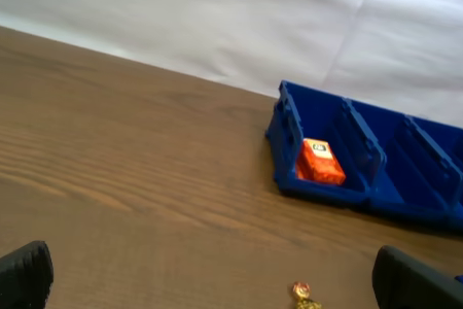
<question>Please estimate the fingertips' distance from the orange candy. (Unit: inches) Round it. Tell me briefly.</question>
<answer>12 inches away.</answer>
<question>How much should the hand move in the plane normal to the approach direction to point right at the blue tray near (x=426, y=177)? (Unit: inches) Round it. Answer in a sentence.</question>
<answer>It's 10 inches to the right and 6 inches down in the gripper's frame.</answer>
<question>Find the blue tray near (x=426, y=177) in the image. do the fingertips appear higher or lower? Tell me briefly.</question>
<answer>The fingertips are lower in the image.</answer>
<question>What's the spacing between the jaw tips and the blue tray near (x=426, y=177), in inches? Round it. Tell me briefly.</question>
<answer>Around 17 inches to the blue tray.</answer>
